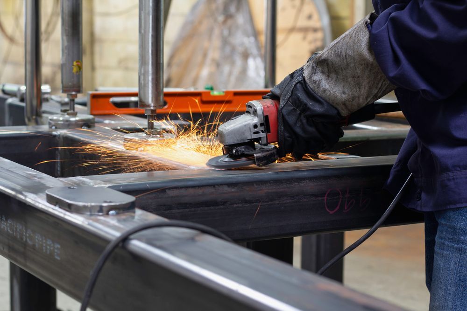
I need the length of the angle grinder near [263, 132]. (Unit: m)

0.32

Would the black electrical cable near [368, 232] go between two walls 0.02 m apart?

yes

